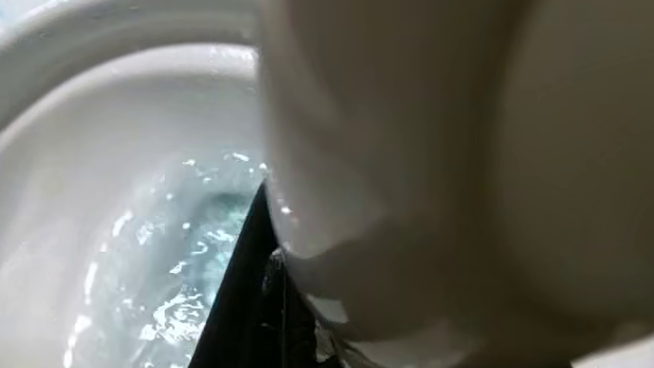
The distance between the lens and the spot at x=133, y=37 is 13.4 inches.
distance from the spot at x=152, y=191 to the spot at x=147, y=52 is roughly 4.3 inches
The direct distance between the spot at x=133, y=37 and the spot at x=217, y=68 works out to 1.9 inches.
Between the spot at x=147, y=52 and the spot at x=128, y=242, the one that lies farther from the camera is the spot at x=128, y=242.
The actual distance between the spot at x=199, y=74 and the spot at x=221, y=41 is close to 0.9 inches.
